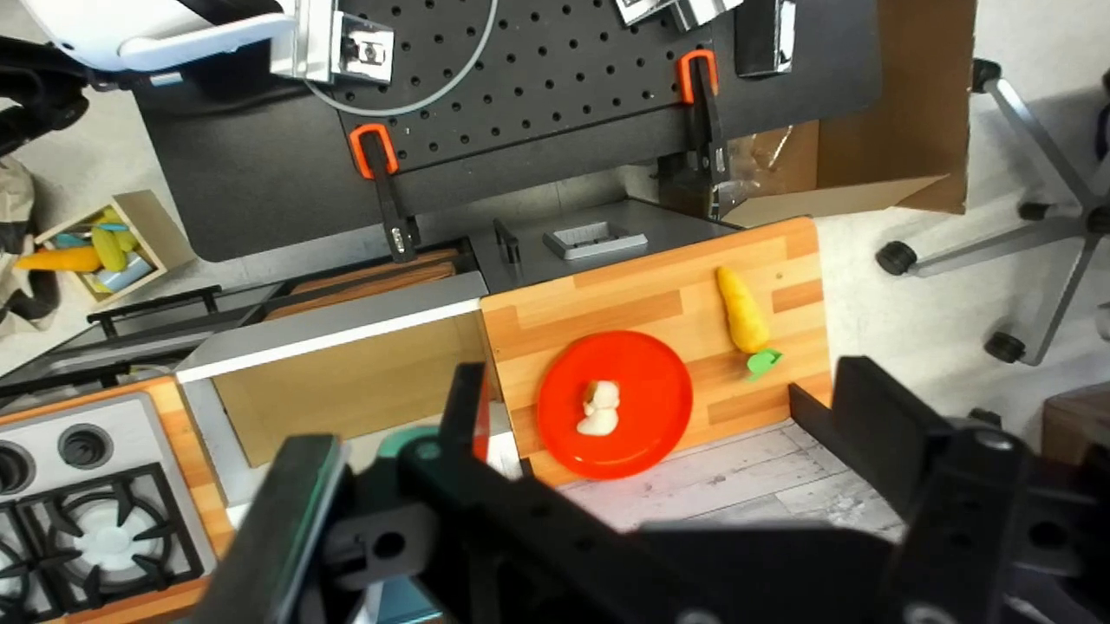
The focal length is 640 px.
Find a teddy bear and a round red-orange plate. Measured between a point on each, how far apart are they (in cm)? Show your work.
Teddy bear: at (599, 406), depth ≈ 72.4 cm
Round red-orange plate: at (650, 373), depth ≈ 73.8 cm
Offset in the image plane ≈ 7.0 cm
Depth offset = 73.8 - 72.4 = 1.4 cm
Total distance = sqrt(offset in the image plane^2 + depth offset^2) = sqrt(7.0^2 + 1.4^2) = 7.1 cm
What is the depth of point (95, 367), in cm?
76.1
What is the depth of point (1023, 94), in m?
1.30
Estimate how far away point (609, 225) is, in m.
0.97
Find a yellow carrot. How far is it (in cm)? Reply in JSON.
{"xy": [742, 310], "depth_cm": 70.4}
